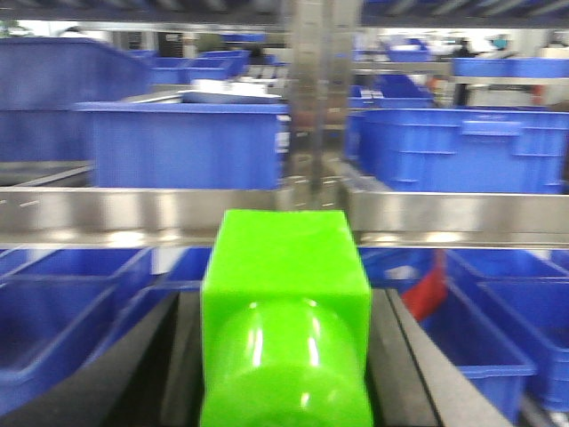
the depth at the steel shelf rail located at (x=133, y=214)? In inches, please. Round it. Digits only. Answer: 30
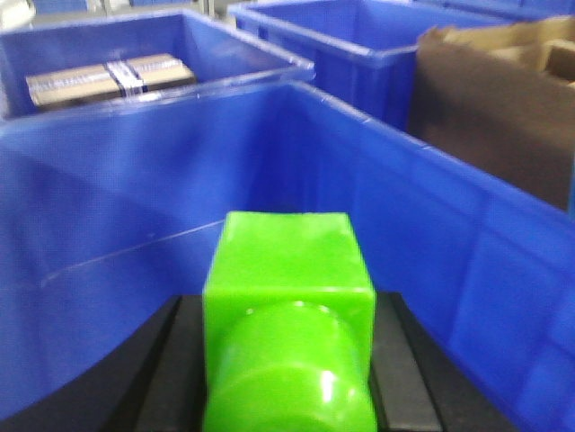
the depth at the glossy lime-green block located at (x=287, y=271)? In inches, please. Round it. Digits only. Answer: 4
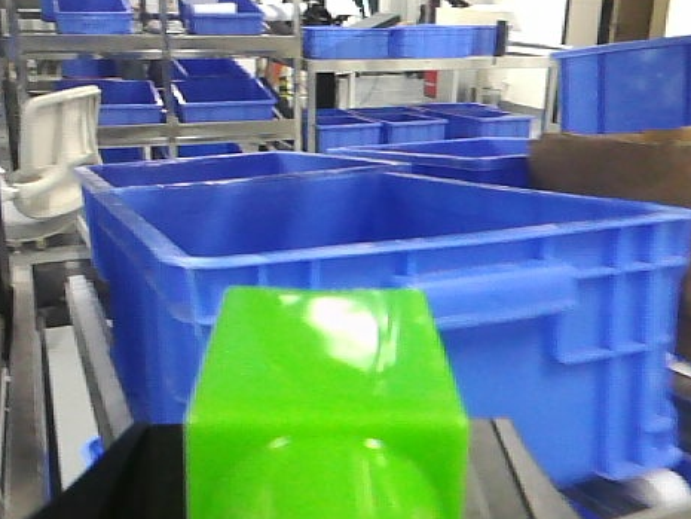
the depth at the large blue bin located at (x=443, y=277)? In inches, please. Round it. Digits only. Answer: 16
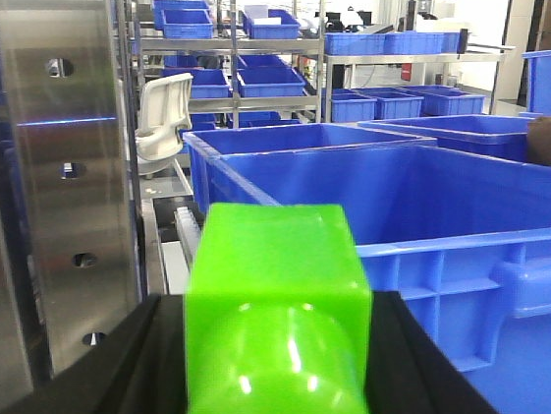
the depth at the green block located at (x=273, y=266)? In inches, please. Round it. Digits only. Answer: 4
